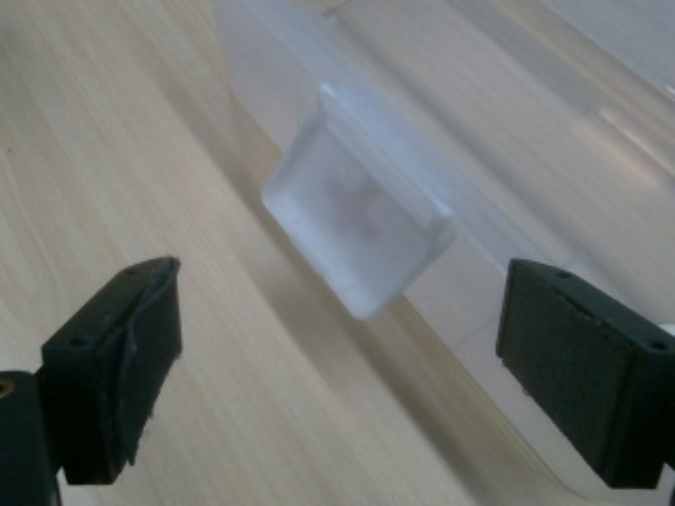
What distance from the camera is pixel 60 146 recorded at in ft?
0.816

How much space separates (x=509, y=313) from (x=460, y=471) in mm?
130

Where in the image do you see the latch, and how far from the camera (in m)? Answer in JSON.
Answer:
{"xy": [357, 226], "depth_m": 0.170}

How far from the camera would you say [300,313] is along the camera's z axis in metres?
0.222

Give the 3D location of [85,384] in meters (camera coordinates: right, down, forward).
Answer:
(-0.036, 0.019, 0.062)

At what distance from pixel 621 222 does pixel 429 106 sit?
0.398ft

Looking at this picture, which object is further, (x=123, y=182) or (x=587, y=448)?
(x=123, y=182)

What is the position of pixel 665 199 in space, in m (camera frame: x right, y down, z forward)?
(0.177, -0.029, 0.265)

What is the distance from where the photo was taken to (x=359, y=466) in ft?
0.648

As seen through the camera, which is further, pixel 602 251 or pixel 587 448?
pixel 602 251

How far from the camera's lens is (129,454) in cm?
7.0

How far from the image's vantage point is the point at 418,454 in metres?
0.202

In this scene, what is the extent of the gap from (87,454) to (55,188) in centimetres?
21.9

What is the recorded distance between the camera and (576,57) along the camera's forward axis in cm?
30.2

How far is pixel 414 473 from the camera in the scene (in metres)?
0.199

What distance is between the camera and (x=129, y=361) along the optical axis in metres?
0.070

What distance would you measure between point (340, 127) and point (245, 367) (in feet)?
0.388

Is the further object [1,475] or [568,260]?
[568,260]
